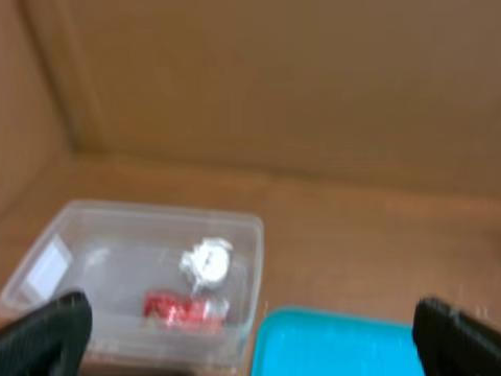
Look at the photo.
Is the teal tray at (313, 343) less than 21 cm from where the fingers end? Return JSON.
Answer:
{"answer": false}
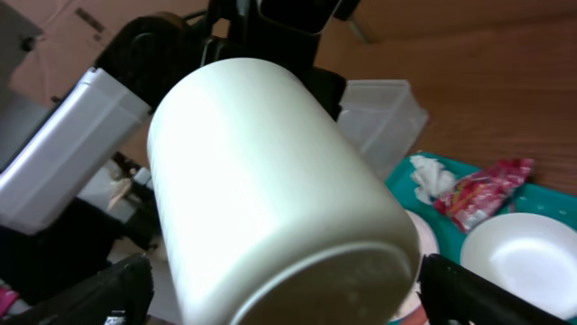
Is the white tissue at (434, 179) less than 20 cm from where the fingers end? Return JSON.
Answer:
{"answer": false}
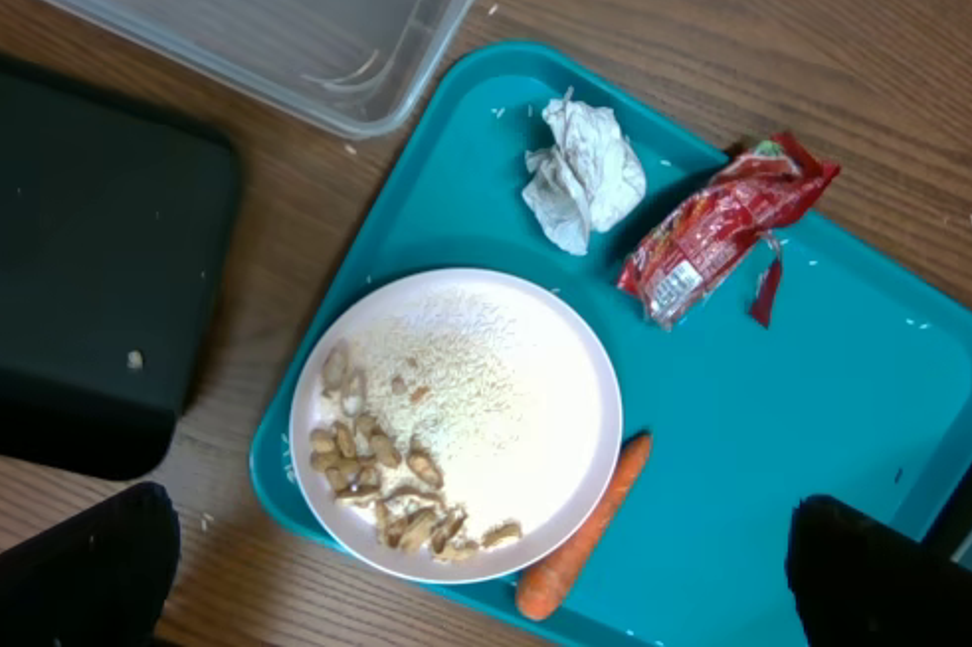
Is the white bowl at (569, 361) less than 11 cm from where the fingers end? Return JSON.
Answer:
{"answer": false}
